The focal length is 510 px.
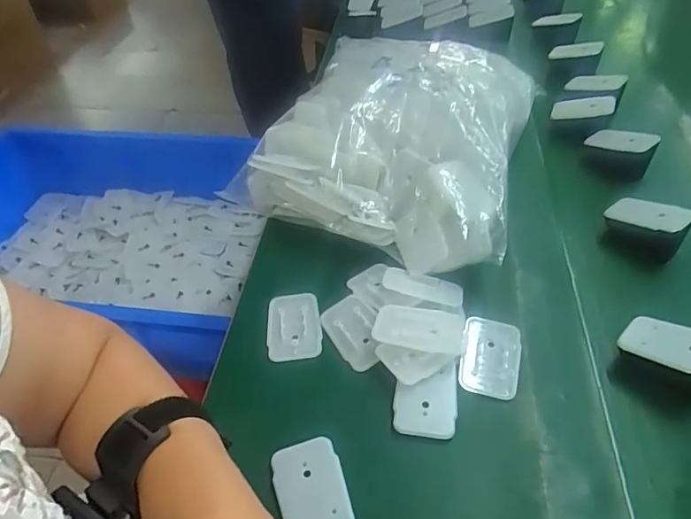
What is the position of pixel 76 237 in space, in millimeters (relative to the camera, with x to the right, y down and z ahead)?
(-431, -35, 817)

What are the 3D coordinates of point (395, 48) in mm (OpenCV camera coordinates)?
(54, -227, 547)

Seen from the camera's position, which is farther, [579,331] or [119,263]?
[119,263]

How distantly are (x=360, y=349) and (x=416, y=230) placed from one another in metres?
0.124

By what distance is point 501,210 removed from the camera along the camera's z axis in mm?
434

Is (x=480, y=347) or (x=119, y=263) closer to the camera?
(x=480, y=347)

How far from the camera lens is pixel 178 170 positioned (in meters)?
0.878

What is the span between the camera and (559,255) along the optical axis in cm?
47.9

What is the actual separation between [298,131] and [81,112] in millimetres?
1747

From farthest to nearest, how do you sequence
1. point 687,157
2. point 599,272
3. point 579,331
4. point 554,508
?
point 687,157
point 599,272
point 579,331
point 554,508

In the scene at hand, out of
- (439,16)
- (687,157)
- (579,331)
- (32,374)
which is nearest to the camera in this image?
(32,374)

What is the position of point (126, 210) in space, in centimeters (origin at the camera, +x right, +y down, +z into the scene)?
(-36.3, -8.1, 84.6)

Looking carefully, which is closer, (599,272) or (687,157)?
(599,272)

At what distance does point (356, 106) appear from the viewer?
486 mm

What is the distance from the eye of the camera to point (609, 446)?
346 mm

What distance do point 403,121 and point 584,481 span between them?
33.1 cm

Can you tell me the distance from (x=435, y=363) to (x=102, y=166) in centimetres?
75.3

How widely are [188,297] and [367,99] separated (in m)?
0.391

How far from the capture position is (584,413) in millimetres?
363

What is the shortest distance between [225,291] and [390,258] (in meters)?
0.370

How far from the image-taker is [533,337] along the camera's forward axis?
0.408 meters

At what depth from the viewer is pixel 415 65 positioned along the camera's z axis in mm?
513

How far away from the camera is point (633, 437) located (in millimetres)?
358
